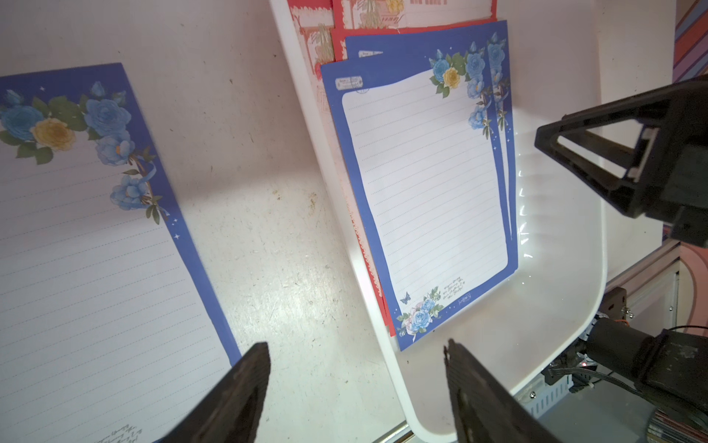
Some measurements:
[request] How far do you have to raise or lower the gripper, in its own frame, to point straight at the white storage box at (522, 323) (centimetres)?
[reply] Shift 13.5 centimetres down.
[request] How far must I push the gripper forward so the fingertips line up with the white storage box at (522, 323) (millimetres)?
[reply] 133 millimetres.
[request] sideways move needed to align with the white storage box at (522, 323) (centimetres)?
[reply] It's 18.6 centimetres to the right.
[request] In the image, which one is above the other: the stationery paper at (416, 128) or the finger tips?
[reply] In the image, the stationery paper at (416, 128) is above the finger tips.
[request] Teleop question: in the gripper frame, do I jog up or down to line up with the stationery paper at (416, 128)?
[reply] Shift up.
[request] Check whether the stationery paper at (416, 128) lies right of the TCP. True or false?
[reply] true
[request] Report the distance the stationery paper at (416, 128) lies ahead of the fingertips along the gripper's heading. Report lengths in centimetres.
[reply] 17.2 centimetres from the fingertips.
